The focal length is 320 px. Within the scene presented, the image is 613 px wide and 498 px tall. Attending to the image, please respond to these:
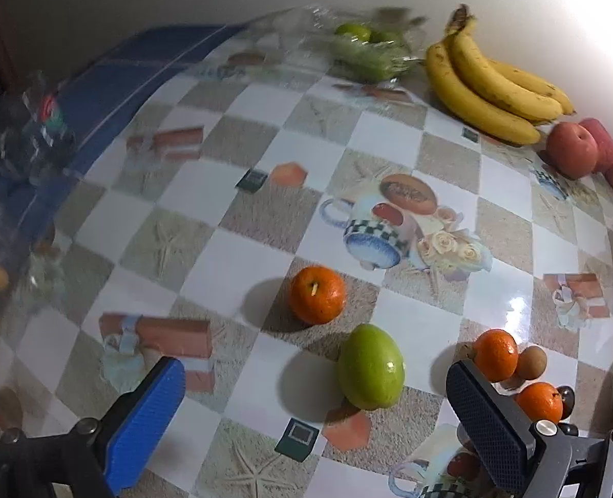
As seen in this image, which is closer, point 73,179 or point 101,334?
point 101,334

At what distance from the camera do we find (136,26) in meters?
0.485

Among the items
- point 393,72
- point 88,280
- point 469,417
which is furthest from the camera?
point 393,72

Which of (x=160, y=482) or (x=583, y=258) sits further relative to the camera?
(x=583, y=258)

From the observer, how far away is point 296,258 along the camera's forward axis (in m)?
0.230

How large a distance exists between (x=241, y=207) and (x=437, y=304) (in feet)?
0.557

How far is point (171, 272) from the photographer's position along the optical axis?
0.222 metres

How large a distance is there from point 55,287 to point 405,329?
0.293 m

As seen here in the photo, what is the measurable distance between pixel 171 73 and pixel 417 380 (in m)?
0.464

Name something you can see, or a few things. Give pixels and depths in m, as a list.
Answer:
- green fruit (370,366): 0.160 m

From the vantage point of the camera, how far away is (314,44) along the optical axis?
13.42 inches

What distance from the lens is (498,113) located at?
289 millimetres

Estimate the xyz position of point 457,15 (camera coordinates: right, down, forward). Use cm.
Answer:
(18.2, -29.1, 27.4)

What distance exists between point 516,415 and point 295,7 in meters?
0.556

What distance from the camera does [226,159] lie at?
27.5 centimetres

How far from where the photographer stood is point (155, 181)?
265 mm

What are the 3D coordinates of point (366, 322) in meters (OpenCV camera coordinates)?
(0.041, 0.050, 0.208)

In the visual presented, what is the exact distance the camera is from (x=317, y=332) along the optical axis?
8.04 inches
